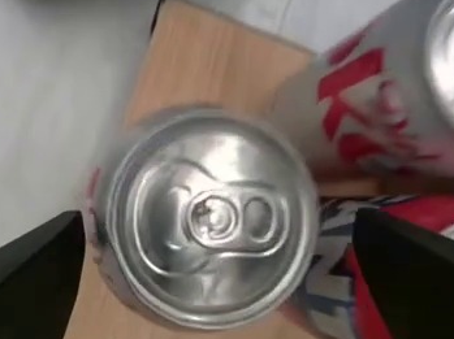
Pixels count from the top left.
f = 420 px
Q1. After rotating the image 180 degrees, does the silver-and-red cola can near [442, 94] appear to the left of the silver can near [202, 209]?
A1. Yes

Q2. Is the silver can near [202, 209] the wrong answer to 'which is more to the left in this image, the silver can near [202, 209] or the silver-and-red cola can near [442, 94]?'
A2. No

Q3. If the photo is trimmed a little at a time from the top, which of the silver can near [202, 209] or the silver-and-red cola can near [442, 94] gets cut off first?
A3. The silver-and-red cola can

